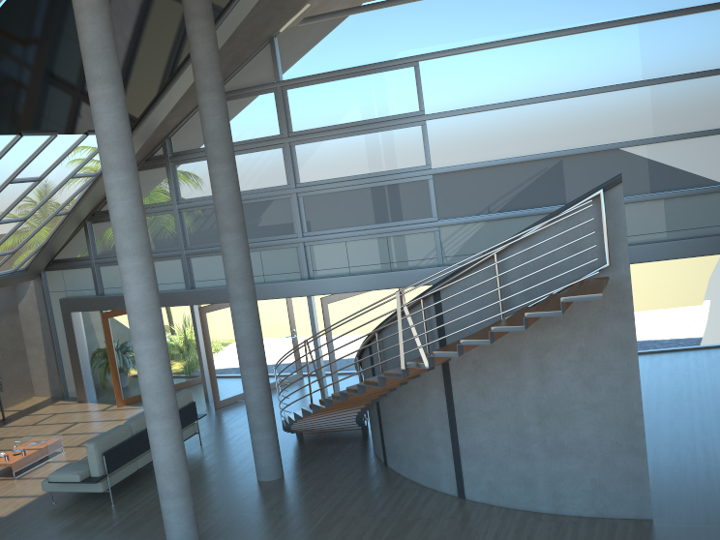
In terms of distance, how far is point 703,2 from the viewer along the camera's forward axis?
13.5 metres

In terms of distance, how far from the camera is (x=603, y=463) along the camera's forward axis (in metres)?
9.18

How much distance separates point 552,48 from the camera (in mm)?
13884

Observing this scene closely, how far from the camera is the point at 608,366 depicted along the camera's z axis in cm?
902

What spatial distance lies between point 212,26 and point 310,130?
4066 mm

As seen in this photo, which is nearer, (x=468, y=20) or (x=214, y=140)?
(x=214, y=140)

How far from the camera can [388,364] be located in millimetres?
11099

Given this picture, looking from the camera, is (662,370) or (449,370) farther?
(662,370)

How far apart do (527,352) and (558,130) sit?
227 inches

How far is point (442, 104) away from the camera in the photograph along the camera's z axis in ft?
47.1

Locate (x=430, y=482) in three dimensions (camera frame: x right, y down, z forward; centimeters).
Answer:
(88, 266, 1071)

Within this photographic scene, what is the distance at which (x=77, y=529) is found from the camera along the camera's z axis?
425 inches

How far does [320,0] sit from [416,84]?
7.54 ft

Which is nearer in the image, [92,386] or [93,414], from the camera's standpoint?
[93,414]

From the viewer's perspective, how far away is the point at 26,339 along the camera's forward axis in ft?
62.7

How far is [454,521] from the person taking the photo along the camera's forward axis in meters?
9.67

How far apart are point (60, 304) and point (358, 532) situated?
10.6 metres

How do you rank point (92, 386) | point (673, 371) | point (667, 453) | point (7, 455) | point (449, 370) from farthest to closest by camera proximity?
point (92, 386) → point (673, 371) → point (7, 455) → point (667, 453) → point (449, 370)

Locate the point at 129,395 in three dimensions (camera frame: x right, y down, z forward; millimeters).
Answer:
(-4742, 2574, 17352)

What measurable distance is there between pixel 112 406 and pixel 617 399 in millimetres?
11447

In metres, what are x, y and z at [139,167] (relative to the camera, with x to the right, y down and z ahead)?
(-4.26, -1.98, 16.52)

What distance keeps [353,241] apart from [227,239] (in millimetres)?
4068

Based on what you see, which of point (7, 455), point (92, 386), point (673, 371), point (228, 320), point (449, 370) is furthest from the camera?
point (92, 386)
